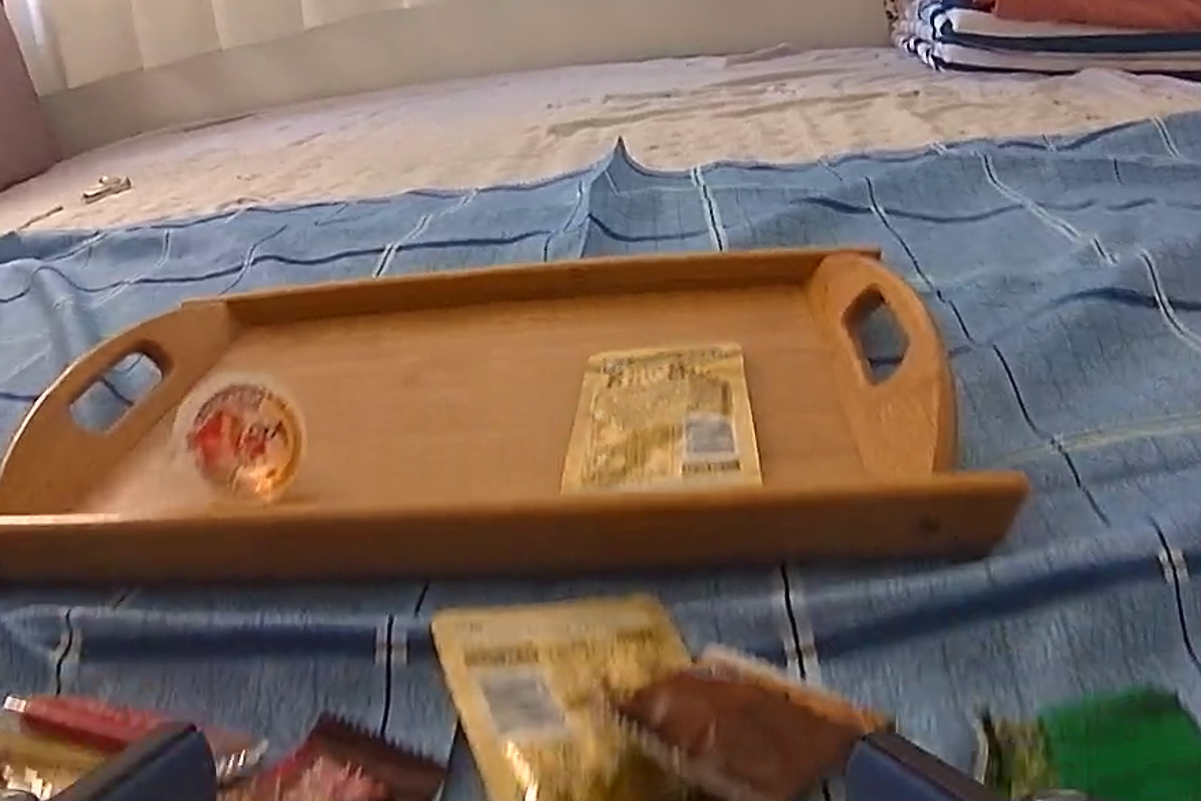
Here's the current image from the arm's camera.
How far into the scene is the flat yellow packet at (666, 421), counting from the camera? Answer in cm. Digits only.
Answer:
36.2
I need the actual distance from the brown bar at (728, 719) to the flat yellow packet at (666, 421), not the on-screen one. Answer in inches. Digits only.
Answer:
6.6
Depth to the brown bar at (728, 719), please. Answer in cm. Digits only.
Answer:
21.2
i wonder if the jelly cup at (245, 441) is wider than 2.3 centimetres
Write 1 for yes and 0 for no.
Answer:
1
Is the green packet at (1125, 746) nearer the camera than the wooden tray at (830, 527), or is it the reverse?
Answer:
green packet
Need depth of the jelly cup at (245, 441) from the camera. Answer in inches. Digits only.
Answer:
13.8
